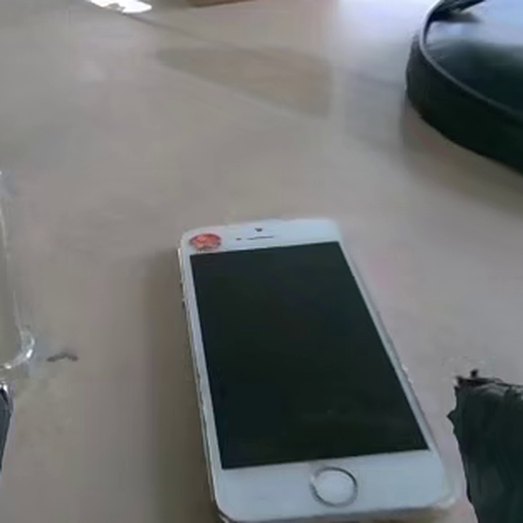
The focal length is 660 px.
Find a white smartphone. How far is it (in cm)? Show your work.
Pixel: (317, 435)
Edges: (198, 390), (398, 361)
Size in pixels = sqrt((398 - 198)^2 + (390 - 361)^2) = 202 px
True size: about 5.5 cm
Depth = focal length * true size / size in pixels = 660 * 5.5 / 202 = 18.0 cm
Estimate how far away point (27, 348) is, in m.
0.203
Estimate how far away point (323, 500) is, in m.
0.151
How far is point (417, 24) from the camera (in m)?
0.368
